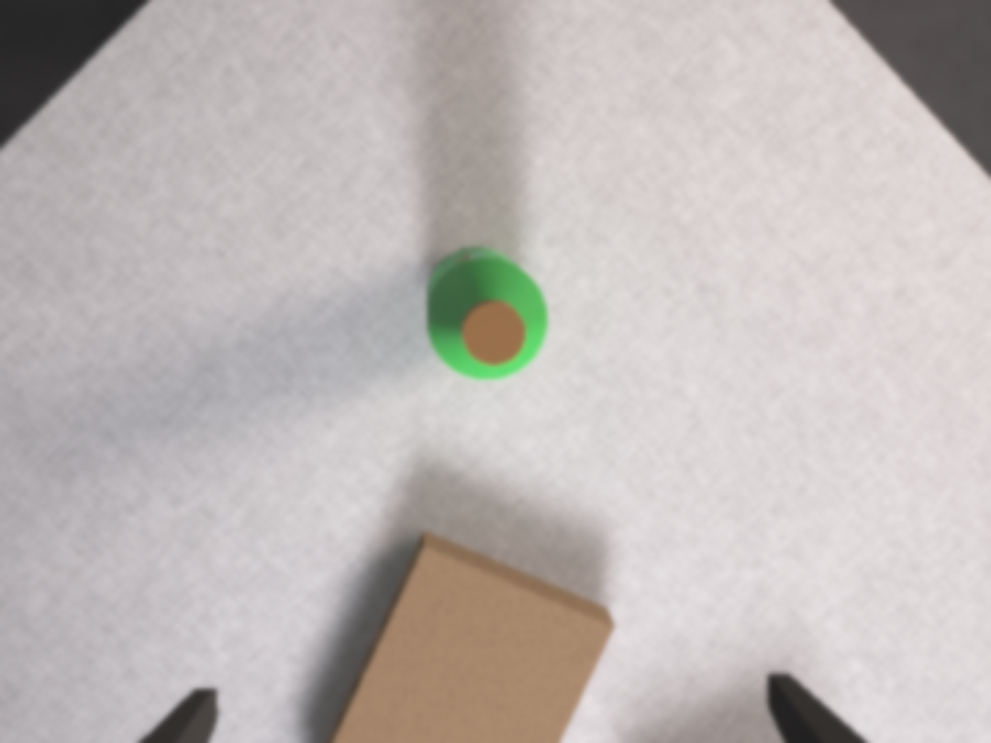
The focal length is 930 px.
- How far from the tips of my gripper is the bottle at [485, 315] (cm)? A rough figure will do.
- roughly 29 centimeters
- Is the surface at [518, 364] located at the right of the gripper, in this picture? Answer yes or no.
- yes
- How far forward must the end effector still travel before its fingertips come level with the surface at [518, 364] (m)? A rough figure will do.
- roughly 0.33 meters
